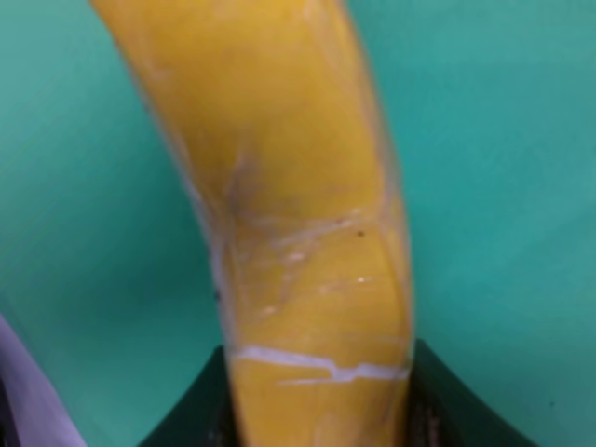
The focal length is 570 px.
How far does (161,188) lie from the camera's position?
0.269 m

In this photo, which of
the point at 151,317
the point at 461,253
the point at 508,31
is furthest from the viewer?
the point at 151,317

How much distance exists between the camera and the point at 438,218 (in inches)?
10.13

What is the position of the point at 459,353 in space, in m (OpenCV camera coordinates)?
(0.077, 0.062, 0.274)

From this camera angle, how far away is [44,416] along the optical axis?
316 mm

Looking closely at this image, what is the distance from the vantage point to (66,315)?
0.968 feet

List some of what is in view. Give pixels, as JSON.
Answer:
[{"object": "banana", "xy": [298, 205]}]

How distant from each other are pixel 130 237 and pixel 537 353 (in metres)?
0.202

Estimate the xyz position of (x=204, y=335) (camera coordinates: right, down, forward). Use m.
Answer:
(-0.048, 0.057, 0.288)

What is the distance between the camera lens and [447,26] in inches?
9.25

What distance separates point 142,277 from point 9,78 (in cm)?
11.0

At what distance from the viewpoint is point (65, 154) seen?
0.885 feet

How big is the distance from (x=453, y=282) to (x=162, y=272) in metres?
0.141

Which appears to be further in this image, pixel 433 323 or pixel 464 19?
pixel 433 323

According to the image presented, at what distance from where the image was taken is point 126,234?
278 millimetres

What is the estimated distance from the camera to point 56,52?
25.7 centimetres

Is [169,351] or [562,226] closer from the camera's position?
[562,226]

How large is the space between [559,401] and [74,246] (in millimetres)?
248
